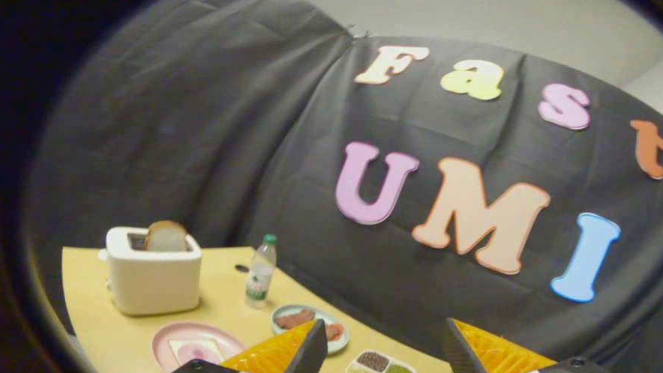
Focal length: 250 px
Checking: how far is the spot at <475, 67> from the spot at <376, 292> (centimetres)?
100.5 cm.
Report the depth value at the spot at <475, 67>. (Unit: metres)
0.706 m.
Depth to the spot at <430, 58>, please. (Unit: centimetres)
81.6 cm.
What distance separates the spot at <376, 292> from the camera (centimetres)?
73.1 cm.
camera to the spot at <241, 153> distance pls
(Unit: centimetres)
97.8 cm.
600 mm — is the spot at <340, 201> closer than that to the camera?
No.
